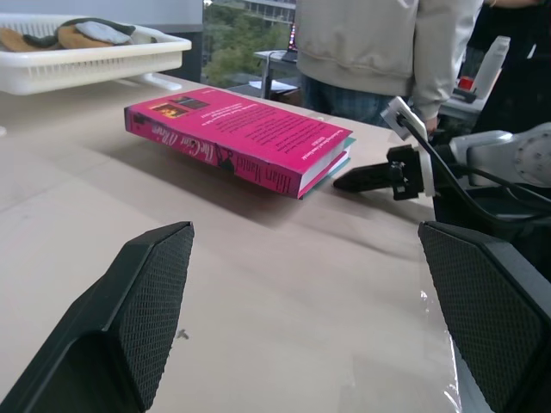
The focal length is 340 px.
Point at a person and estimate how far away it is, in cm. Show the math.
Pixel: (387, 43)
Opposite edges: (298, 66), (460, 66)
Size in pixels = 460 - 298 = 162 px
Physical size ≈ 41.0 cm
Distance from the camera = focal length · physical size / size in pixels = 340 · 41.0 / 162 = 86.0 cm
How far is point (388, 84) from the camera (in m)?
0.866
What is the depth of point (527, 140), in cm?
33.3
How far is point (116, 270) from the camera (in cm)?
6.9
